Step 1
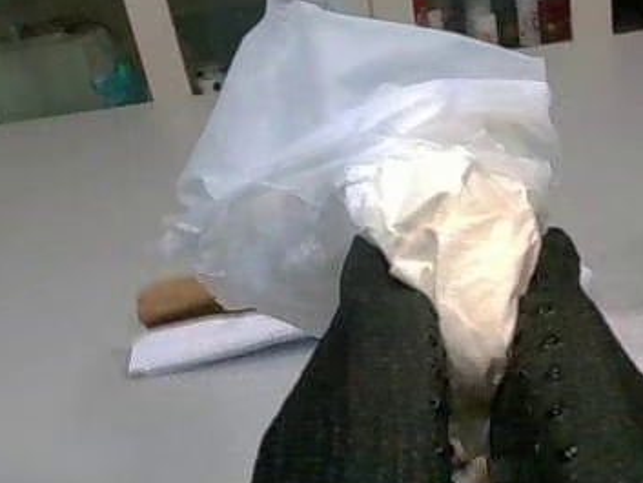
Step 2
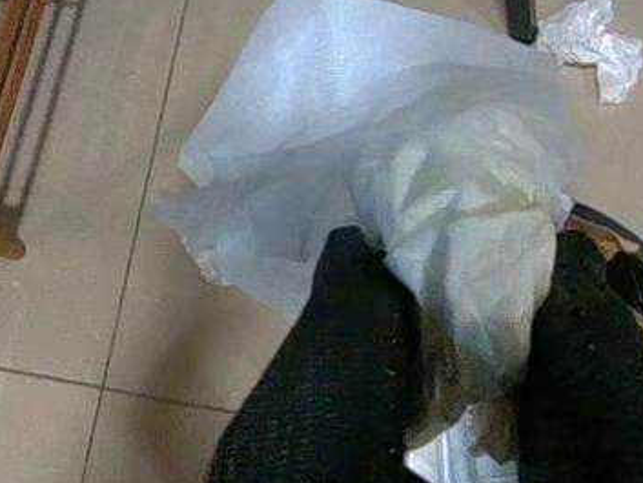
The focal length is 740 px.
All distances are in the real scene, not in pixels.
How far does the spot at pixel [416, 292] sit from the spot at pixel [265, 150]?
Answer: About 0.081 m
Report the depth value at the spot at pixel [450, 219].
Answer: About 0.071 m
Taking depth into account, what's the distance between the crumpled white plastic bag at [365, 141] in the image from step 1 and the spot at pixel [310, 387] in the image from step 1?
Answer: About 0.049 m
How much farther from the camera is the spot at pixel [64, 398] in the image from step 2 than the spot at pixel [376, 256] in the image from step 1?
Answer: 0.723 m
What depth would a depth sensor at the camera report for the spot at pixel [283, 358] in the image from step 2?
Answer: About 0.067 m
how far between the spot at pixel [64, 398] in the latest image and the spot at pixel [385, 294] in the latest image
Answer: About 0.797 m
